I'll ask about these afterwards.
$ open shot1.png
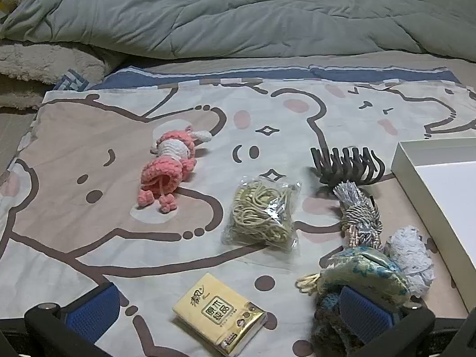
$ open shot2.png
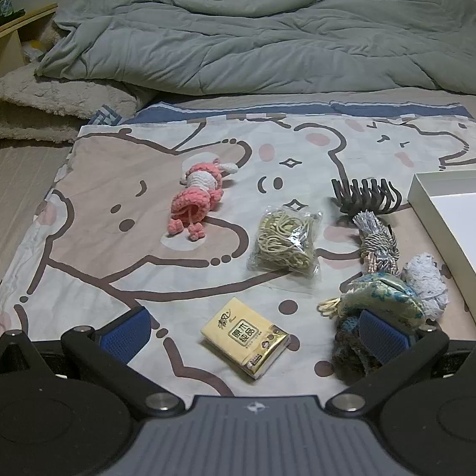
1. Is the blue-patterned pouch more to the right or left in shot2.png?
right
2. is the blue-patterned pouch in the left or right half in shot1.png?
right
